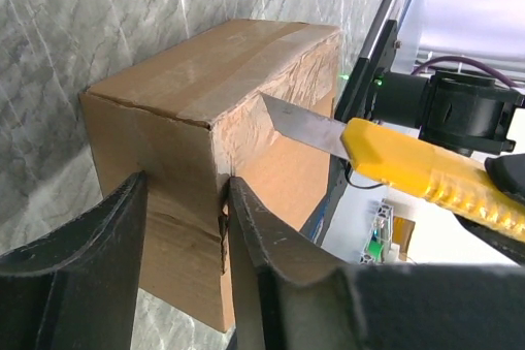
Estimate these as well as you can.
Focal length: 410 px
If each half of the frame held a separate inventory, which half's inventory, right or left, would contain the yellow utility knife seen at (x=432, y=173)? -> right
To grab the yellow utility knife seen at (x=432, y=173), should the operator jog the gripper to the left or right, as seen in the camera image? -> right
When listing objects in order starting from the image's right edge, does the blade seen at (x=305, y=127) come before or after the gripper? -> before
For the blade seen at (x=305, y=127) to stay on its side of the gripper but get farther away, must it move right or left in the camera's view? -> right
